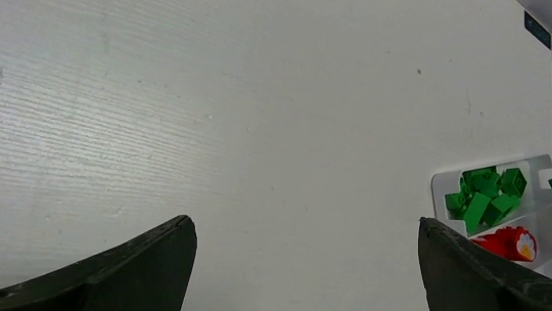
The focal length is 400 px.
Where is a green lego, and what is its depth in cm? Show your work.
Position in the image: (475, 210)
Opposite edges: (466, 229), (483, 195)
Span in pixels = √((483 − 466)² + (229 − 195)²) = 38 px
True span ≈ 4.5 cm
Depth = focal length × true span / span in pixels = 400 × 4.5 / 38 = 47.4 cm
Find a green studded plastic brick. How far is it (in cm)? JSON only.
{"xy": [514, 182], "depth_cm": 57.2}
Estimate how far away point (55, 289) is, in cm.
8.0
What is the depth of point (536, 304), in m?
0.069
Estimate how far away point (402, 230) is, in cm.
44.8
